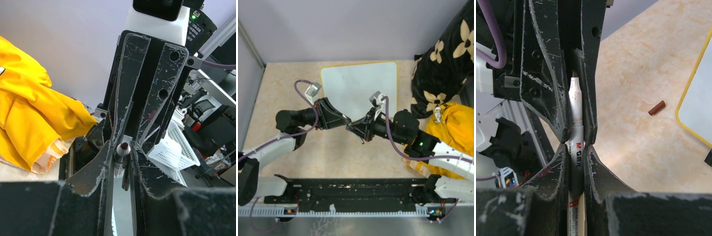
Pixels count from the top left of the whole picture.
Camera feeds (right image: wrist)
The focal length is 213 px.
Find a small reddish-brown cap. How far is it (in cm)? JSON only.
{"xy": [656, 107], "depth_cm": 46.9}
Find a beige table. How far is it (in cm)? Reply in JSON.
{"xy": [632, 132], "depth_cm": 47.2}
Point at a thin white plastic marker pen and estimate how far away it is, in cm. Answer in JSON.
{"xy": [575, 110], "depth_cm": 12.7}
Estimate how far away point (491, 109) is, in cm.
75.1
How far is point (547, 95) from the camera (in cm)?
15.5
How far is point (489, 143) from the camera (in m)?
0.410
